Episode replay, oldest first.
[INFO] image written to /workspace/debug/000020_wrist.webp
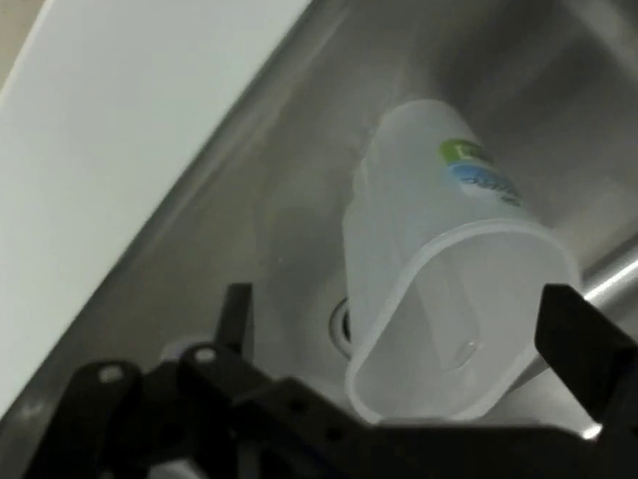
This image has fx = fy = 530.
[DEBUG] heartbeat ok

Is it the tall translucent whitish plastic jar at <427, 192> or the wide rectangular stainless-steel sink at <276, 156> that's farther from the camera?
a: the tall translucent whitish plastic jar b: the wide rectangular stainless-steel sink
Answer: b: the wide rectangular stainless-steel sink
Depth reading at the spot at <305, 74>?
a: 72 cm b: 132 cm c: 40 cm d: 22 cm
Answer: c: 40 cm
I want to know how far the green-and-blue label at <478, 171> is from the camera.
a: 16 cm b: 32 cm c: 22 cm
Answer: b: 32 cm
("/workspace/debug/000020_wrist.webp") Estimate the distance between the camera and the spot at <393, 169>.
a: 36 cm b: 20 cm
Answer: a: 36 cm
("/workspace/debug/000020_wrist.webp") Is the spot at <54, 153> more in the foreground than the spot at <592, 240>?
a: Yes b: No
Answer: a: Yes
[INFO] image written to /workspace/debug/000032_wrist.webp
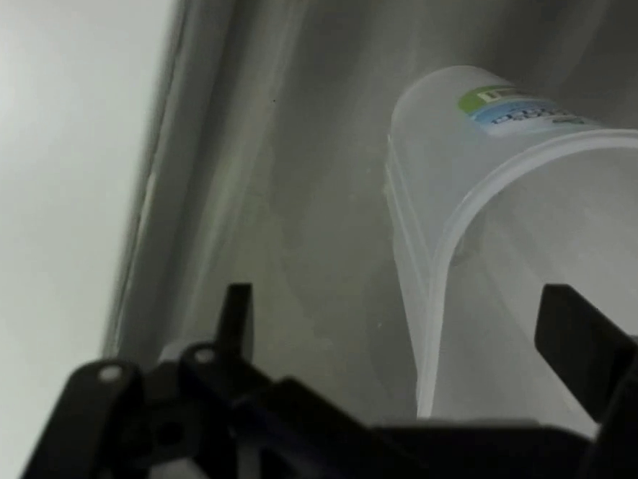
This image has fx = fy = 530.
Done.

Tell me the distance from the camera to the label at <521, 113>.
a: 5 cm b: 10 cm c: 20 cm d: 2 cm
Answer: c: 20 cm
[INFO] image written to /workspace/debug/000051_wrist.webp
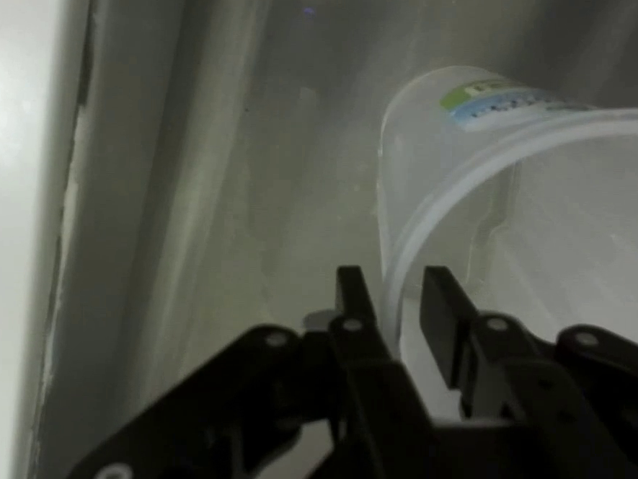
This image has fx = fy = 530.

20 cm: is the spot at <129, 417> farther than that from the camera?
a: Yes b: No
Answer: a: Yes
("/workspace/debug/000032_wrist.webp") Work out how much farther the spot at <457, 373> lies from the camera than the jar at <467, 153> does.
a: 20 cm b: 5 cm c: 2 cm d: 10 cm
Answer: d: 10 cm
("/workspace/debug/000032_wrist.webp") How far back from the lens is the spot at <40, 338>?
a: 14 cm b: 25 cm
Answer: b: 25 cm
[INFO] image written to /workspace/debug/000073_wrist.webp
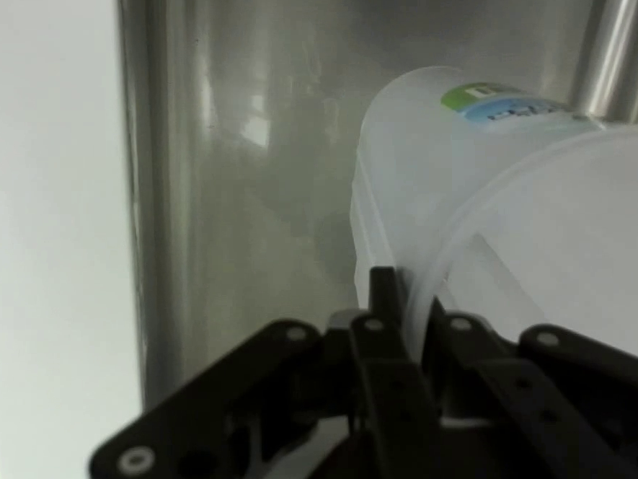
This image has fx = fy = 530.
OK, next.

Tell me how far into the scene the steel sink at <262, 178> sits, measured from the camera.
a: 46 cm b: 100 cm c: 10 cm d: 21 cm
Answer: a: 46 cm
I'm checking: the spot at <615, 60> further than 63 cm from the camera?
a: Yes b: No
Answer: b: No
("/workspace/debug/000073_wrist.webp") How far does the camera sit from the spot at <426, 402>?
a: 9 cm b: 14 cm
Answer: a: 9 cm
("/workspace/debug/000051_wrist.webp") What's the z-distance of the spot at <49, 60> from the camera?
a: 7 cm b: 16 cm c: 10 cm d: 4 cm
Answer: b: 16 cm
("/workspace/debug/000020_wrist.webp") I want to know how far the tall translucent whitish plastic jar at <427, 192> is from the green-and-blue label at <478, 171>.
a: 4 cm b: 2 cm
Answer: a: 4 cm
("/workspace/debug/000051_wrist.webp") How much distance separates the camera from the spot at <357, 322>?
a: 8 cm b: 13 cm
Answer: b: 13 cm
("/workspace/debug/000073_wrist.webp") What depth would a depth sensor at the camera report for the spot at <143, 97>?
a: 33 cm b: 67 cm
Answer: a: 33 cm
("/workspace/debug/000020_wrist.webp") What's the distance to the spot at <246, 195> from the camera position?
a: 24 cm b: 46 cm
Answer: b: 46 cm
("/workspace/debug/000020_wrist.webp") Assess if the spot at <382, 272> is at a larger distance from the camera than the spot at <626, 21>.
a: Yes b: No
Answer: b: No
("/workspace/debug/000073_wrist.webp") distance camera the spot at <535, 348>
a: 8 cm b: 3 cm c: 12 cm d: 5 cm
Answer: c: 12 cm
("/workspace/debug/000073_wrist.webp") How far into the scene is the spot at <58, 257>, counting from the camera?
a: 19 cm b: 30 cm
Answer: b: 30 cm
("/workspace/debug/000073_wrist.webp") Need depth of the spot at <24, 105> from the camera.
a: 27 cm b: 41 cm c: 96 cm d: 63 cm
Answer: a: 27 cm
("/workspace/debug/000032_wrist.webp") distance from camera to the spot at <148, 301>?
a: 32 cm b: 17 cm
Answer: a: 32 cm
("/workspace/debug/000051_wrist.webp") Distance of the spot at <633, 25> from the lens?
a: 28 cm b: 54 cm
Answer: a: 28 cm
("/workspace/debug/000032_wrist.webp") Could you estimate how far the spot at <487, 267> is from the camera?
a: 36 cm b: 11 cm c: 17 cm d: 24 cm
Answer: a: 36 cm
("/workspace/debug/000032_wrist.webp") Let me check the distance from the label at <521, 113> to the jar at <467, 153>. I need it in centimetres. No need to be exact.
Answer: 3 cm
